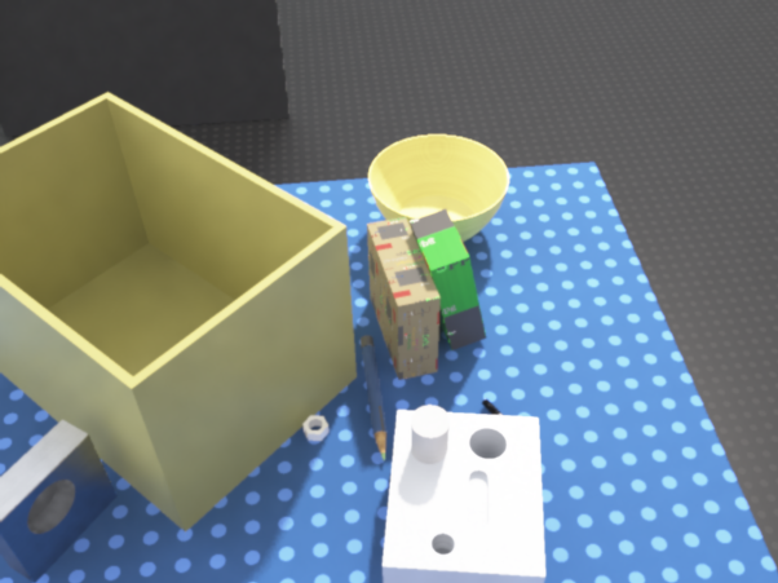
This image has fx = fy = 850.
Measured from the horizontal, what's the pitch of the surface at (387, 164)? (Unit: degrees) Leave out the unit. 74
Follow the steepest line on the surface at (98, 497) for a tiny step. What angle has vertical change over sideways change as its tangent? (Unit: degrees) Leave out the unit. 90
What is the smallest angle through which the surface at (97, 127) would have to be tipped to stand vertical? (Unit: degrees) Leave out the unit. 0
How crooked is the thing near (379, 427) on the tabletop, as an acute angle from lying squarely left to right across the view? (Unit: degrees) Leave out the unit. 83
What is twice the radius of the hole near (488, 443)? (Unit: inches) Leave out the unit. 1
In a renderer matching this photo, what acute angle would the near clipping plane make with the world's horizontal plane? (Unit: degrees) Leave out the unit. 45
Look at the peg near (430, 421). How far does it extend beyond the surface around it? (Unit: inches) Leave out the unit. 1
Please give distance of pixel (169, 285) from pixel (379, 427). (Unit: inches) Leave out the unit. 9
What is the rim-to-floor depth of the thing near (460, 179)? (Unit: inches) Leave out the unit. 2
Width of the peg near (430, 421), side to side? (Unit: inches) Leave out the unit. 1
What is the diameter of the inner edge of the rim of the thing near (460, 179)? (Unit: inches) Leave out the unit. 5
